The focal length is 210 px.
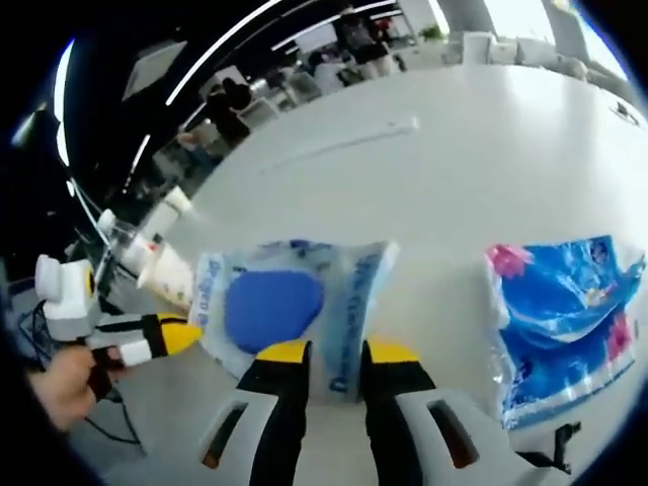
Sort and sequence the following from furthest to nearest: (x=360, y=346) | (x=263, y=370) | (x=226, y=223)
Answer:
(x=226, y=223)
(x=360, y=346)
(x=263, y=370)

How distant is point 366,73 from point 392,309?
8.779ft

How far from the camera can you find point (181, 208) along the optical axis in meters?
0.543

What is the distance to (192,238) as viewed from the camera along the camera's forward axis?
1.246 feet

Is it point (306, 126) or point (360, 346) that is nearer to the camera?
point (360, 346)

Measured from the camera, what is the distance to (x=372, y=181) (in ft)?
0.714

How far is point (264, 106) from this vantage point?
2.040 meters

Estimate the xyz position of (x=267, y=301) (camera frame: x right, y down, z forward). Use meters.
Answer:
(-0.053, 0.043, 0.162)

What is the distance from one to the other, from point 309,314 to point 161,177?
16.387 ft

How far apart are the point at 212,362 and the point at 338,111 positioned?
1.817ft

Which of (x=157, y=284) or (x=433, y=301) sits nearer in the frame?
(x=433, y=301)

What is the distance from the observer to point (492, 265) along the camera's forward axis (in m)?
0.095

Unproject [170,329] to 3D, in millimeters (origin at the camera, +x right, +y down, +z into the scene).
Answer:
(-161, 80, 154)

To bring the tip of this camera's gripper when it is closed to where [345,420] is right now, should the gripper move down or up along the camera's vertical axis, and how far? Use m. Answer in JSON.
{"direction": "down", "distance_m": 0.046}

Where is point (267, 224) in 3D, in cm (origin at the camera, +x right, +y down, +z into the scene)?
(-8.3, -2.9, 25.8)

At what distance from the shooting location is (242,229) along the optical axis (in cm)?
28.4

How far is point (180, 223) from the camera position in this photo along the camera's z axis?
1.732 feet

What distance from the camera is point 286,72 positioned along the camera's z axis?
246.9 centimetres

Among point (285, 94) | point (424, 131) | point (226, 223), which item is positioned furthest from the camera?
point (285, 94)

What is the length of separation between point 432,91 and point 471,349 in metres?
0.483

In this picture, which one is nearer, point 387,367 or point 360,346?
point 387,367

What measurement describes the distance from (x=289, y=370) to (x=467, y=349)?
0.309ft

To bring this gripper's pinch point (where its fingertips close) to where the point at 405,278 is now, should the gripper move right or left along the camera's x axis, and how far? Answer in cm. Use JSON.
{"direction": "right", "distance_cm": 3.7}

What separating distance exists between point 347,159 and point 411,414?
281 mm

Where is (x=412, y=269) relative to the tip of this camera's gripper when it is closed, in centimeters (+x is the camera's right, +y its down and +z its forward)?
(4.2, -4.0, 1.1)

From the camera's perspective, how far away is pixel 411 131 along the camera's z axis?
0.254 metres

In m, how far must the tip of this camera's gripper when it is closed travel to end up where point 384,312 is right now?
0.025
